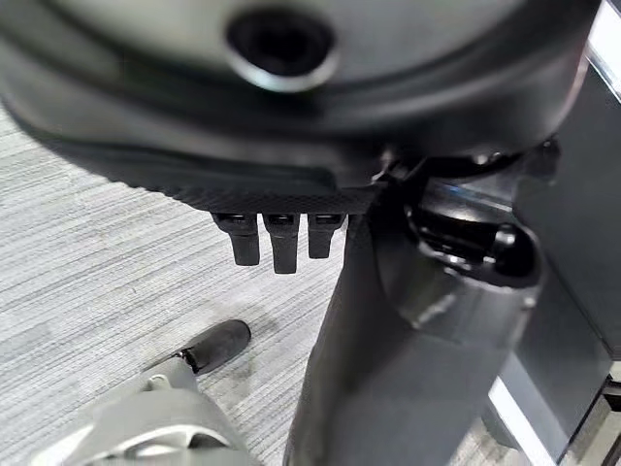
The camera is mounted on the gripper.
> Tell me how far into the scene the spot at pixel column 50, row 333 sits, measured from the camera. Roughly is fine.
47 centimetres
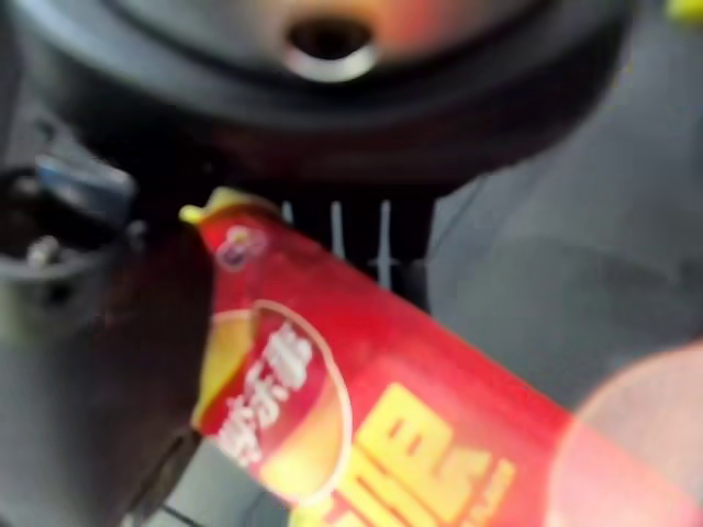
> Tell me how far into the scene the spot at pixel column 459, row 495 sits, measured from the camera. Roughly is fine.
7 centimetres
